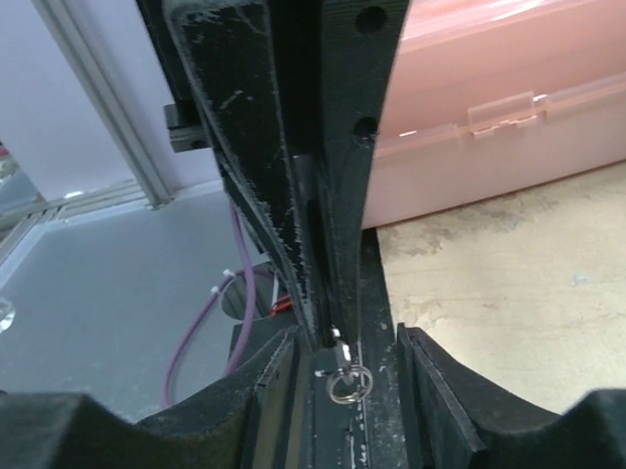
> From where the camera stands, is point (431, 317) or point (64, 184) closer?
point (431, 317)
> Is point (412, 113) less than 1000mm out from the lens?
yes
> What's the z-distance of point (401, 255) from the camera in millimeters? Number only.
529
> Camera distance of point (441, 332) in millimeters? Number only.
429
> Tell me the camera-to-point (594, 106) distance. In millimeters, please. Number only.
472
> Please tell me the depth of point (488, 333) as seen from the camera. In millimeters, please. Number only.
410
